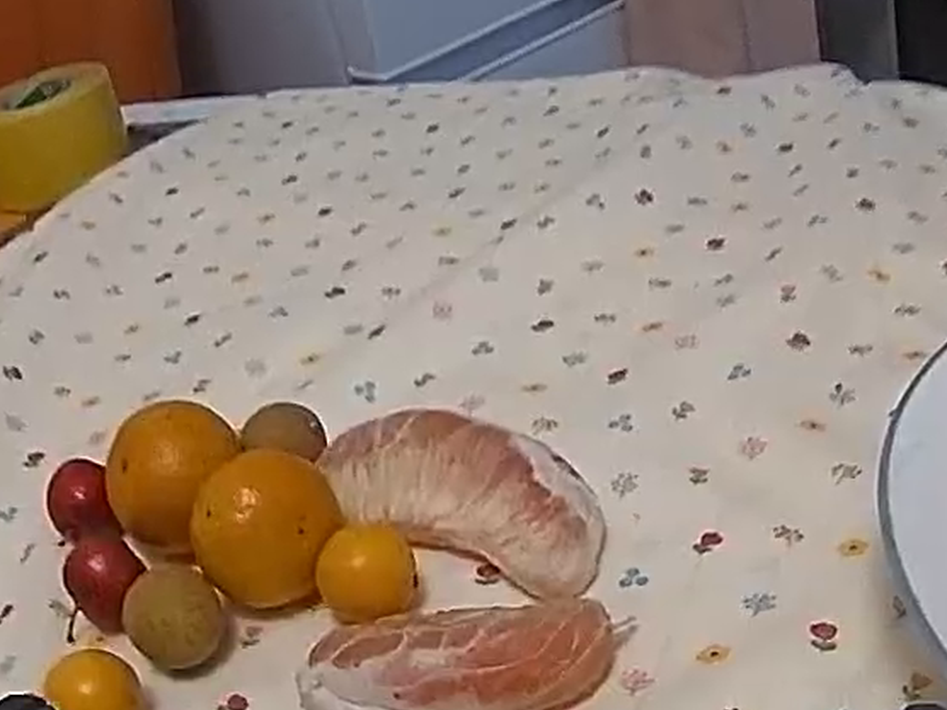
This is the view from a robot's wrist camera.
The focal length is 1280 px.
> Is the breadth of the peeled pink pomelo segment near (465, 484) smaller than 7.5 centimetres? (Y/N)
Y
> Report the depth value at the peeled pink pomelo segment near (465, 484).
Roughly 33.0 centimetres.
